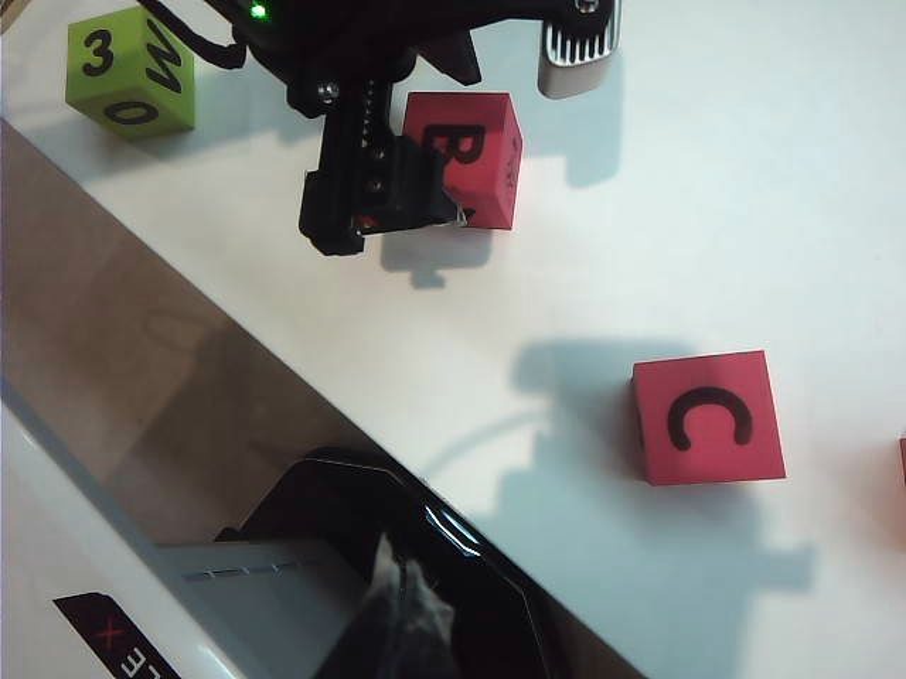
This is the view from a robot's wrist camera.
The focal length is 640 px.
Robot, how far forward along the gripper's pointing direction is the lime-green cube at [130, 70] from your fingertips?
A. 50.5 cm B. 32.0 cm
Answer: B
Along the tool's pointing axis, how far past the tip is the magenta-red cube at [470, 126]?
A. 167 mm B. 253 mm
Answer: B
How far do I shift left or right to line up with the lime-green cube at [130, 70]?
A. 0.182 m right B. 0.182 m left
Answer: B
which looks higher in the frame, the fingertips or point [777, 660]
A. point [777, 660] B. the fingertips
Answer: B
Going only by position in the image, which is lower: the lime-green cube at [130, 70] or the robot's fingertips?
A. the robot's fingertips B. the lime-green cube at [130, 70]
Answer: A
